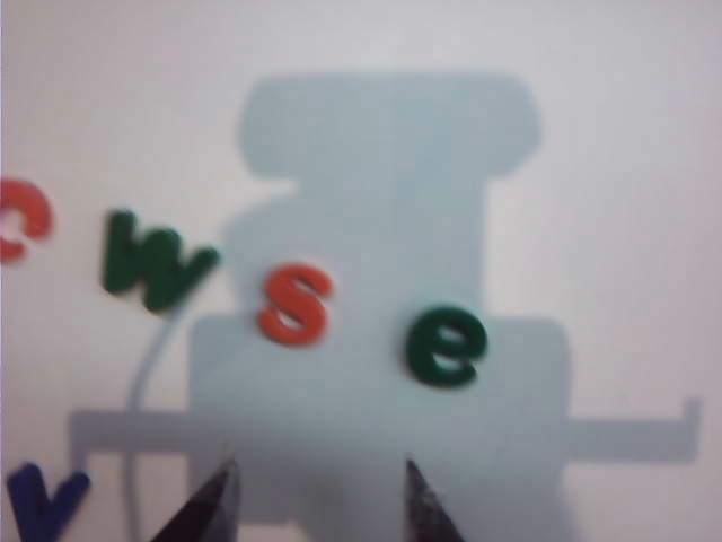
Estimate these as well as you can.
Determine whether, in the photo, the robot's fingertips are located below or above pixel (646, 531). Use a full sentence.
The robot's fingertips appear above pixel (646, 531) in the photo.
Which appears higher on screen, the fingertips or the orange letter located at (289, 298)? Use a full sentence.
In the frame, the orange letter located at (289, 298) appears higher than the fingertips.
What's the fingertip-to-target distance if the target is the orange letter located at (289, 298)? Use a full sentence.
The straight-line distance between the gripper tips and the orange letter located at (289, 298) is 59 mm.
